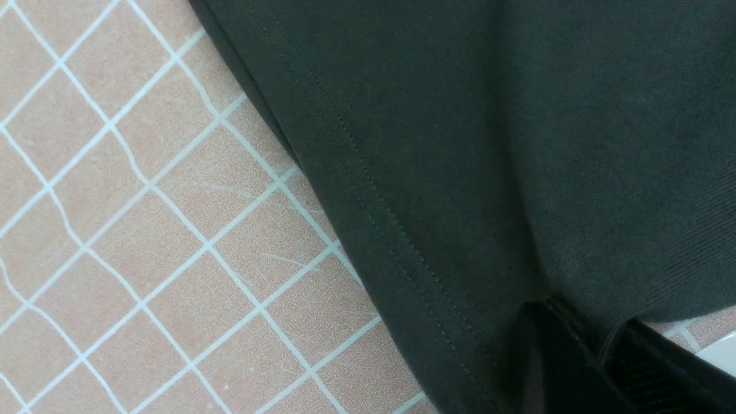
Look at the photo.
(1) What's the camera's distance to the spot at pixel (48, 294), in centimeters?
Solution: 27 cm.
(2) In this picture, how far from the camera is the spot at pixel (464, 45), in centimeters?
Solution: 21 cm.
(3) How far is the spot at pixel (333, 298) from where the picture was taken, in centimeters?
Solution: 25 cm.
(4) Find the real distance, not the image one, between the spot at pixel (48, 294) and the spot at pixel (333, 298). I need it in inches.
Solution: 6 in.
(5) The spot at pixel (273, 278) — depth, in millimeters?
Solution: 251 mm.
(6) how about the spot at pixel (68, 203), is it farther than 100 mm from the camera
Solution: Yes.
